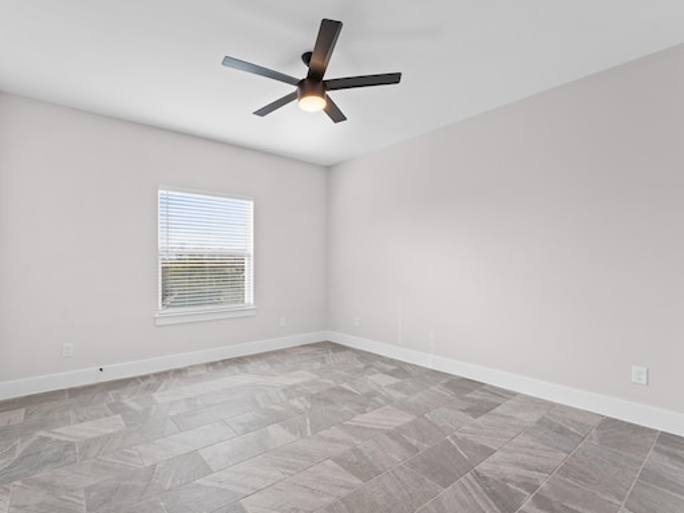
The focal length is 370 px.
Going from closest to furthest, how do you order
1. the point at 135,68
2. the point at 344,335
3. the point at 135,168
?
1. the point at 135,68
2. the point at 135,168
3. the point at 344,335

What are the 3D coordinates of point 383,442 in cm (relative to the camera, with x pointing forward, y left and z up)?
(247, -27, -125)

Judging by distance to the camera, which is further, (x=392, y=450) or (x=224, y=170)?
(x=224, y=170)

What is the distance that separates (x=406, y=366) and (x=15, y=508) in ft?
11.4

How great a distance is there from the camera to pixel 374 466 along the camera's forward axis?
2172mm

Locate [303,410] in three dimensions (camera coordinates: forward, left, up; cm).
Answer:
(294, 32, -125)

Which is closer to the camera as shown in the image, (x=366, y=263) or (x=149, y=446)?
(x=149, y=446)

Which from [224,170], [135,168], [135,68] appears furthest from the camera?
[224,170]

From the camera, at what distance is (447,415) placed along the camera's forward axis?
9.61 feet

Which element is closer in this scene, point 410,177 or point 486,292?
point 486,292

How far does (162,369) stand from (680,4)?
504 centimetres

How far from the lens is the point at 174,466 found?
6.86 ft

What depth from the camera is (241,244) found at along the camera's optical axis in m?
4.67

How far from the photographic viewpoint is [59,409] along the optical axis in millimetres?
2811

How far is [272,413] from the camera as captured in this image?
9.45 feet

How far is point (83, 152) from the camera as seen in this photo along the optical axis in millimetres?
3425

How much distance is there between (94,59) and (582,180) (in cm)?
392

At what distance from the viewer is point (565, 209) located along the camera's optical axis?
326cm

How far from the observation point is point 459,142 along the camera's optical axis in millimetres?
4001

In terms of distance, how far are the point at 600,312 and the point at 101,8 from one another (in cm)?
409

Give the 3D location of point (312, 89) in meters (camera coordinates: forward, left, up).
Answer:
(2.50, 0.21, 1.14)

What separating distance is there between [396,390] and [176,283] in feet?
8.74

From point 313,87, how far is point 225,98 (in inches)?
46.2
